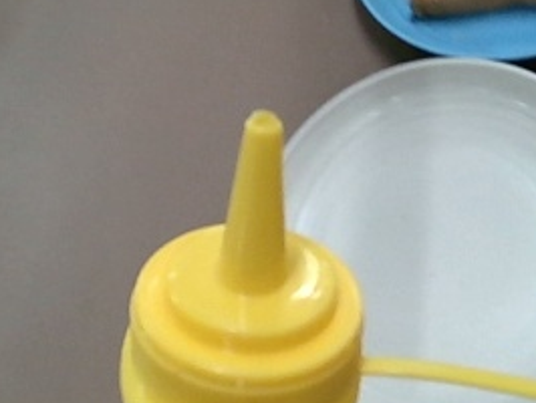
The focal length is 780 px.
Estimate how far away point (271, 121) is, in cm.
12.5
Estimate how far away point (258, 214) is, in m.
0.127
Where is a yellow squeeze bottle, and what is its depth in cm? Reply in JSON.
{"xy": [240, 345], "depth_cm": 12.4}
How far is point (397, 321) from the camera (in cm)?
39.9
